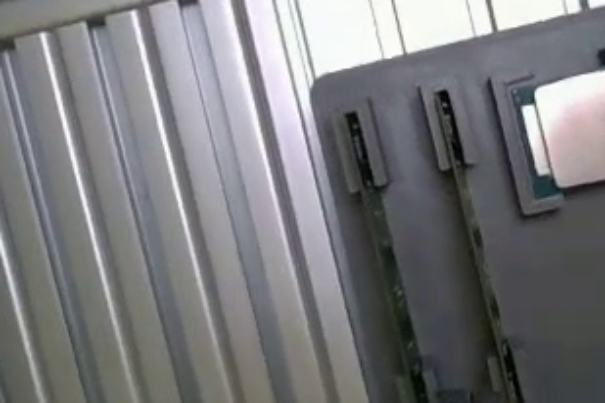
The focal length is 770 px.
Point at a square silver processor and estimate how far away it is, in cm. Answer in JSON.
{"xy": [592, 124], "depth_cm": 30.5}
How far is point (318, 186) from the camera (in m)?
0.331
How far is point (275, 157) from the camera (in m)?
0.332
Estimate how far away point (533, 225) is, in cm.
32.0
